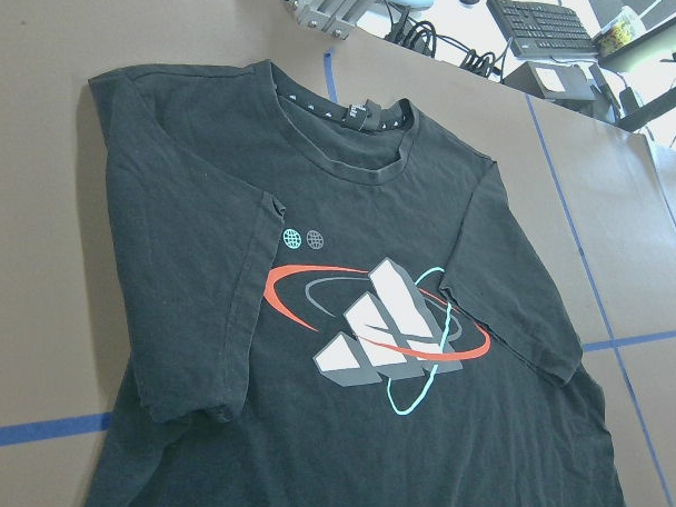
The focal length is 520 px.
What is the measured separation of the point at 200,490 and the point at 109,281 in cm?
14.7

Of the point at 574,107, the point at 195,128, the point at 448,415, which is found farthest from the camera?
the point at 574,107

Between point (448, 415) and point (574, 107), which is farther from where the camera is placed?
point (574, 107)

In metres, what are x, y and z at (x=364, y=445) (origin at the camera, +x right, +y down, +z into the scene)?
(0.020, 0.150, 0.403)

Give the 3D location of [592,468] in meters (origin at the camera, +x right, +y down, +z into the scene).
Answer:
(0.273, 0.231, 0.551)

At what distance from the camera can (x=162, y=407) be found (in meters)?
0.311

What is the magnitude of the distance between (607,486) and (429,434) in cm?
25.9

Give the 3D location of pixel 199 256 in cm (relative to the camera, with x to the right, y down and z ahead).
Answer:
(-10.2, 0.2, 38.3)

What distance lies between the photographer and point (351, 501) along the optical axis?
14.92 inches

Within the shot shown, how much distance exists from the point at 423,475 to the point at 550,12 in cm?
123.5

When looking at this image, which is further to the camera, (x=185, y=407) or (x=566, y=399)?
(x=566, y=399)

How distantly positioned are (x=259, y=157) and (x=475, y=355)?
28.4cm

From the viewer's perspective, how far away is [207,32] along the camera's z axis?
0.474 metres

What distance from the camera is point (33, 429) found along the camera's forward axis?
28.7 cm

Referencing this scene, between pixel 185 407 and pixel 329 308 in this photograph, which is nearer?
pixel 185 407

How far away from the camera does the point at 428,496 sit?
419mm

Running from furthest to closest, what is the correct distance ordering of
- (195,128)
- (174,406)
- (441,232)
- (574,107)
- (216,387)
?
(574,107) > (441,232) > (195,128) > (216,387) > (174,406)

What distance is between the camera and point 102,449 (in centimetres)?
30.2

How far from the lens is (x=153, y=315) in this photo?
33.6 centimetres

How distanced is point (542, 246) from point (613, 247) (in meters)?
0.198

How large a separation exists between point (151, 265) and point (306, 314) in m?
0.128

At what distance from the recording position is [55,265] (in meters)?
0.327

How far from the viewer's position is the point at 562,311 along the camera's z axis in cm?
58.6
